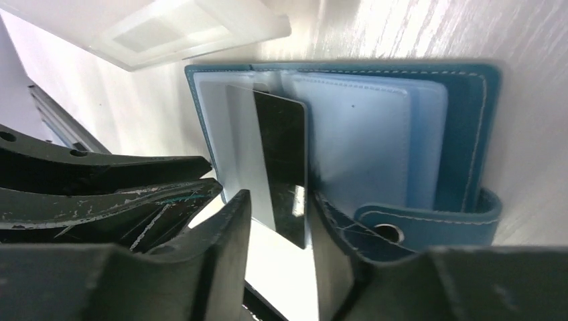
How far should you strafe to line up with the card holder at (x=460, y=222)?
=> right by 2.4 inches
